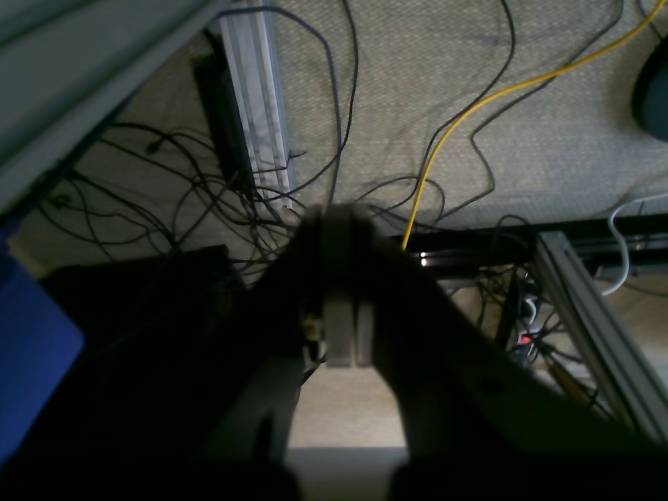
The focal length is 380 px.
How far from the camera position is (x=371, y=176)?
71.8cm

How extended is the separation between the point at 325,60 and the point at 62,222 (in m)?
0.64

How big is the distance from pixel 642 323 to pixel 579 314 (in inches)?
20.36

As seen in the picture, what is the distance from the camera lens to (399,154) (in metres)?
0.69

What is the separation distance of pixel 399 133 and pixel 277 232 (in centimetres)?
31.7

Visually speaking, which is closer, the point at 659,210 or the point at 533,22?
the point at 533,22

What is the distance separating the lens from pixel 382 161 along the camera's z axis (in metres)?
0.70

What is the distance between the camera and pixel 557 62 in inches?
22.56

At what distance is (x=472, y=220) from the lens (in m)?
0.78

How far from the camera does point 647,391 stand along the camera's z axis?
516 mm

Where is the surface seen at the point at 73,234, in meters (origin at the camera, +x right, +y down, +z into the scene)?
(-0.554, -0.035, 0.829)

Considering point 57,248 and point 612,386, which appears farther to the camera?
point 57,248

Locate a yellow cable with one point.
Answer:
[492,97]

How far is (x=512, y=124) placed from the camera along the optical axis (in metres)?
0.64

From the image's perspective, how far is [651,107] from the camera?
60.0cm

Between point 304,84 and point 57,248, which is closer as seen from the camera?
point 304,84

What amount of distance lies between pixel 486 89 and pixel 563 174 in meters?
0.24

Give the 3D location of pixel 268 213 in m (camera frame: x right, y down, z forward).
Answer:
(-0.131, -0.073, 0.771)
